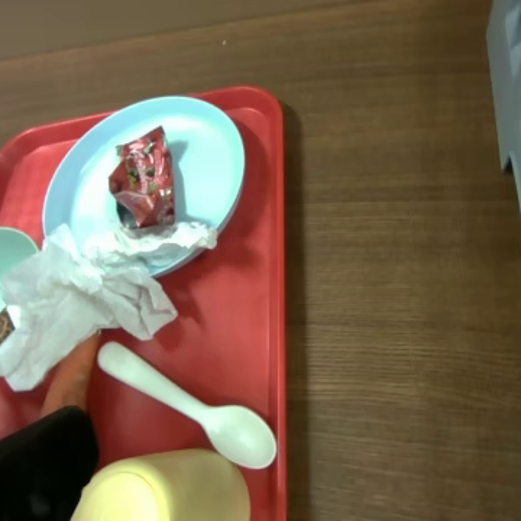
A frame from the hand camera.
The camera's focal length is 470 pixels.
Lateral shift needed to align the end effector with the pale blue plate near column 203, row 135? Left 0.099 m.
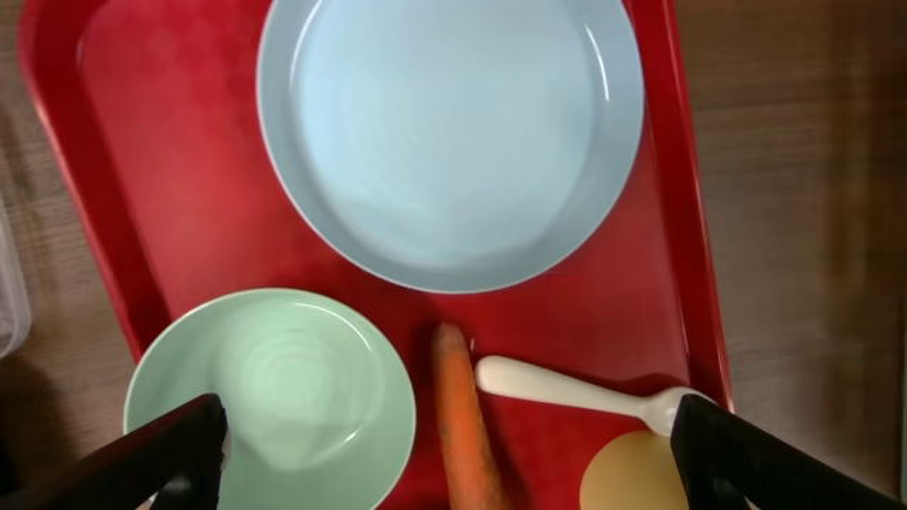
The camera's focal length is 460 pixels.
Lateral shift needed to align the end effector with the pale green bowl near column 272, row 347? Left 0.093 m.
